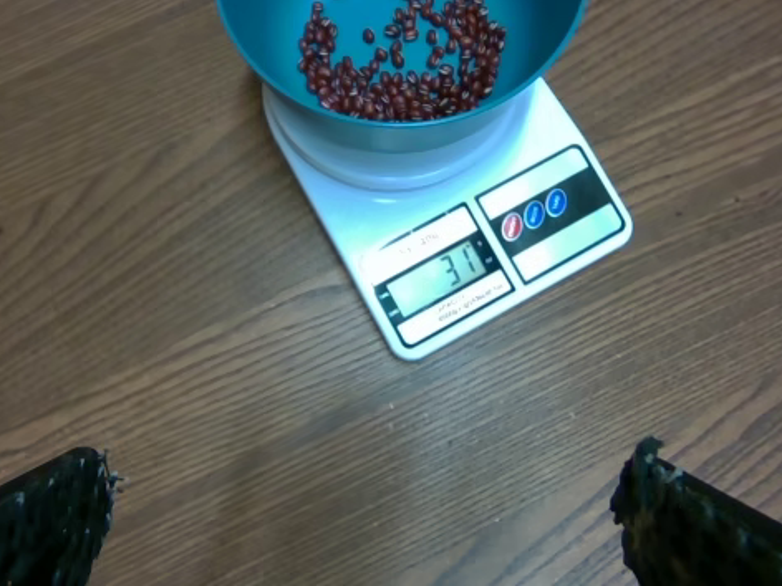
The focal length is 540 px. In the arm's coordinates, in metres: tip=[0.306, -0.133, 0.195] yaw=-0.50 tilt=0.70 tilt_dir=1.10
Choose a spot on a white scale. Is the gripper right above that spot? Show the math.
White scale: pixel (466, 222)
Going straight down, the gripper lands at: (378, 440)
Error right in the image: about 0.048 m
Error up in the image: about 0.116 m
Image right, in the arm's axes = (cos(yaw), sin(yaw)) = (cos(-0.50), sin(-0.50)) = (0.878, -0.479)
Image up, in the arm's axes = (-sin(yaw), cos(yaw)) = (0.479, 0.878)
Move = error right * image right + error up * image up = 0.048 * (0.878, -0.479) + 0.116 * (0.479, 0.878) = (0.098, 0.079) m
Goal = tip + move = (0.306, -0.133) + (0.098, 0.079) = (0.404, -0.054) m
Distance to move = sqrt(0.098^2 + 0.079^2) = 0.126 m
Lined up (within 0.02 m)? 0.126 >= 0.02, so no
